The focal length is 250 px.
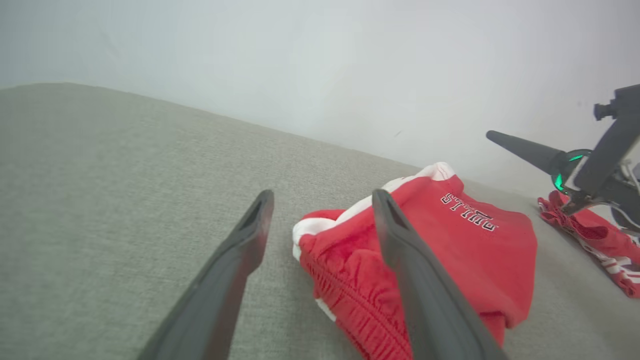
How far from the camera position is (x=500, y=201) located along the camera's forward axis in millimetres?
399

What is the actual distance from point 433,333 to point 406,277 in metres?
0.018

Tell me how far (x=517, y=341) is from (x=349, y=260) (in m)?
0.173

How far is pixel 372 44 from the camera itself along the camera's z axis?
1.455 feet

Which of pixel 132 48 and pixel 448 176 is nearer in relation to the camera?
pixel 448 176

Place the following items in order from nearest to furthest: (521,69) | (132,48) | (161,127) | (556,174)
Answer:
(556,174) < (161,127) < (132,48) < (521,69)

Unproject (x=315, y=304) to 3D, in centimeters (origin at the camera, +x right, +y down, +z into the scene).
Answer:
(-0.4, 7.5, 16.1)

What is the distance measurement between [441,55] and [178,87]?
51.3 centimetres

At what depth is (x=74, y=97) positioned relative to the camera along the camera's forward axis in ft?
0.891

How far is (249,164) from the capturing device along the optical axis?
0.257 meters

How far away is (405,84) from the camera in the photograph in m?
0.490

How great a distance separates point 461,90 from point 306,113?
1.079ft

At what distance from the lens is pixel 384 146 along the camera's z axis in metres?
0.571

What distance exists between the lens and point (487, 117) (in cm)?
54.0

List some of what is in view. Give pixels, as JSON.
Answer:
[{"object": "garment", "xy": [449, 250]}]

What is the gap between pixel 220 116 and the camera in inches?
13.06

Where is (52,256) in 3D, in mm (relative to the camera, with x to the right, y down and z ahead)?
(-159, 38, 134)

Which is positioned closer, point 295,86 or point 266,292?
point 266,292
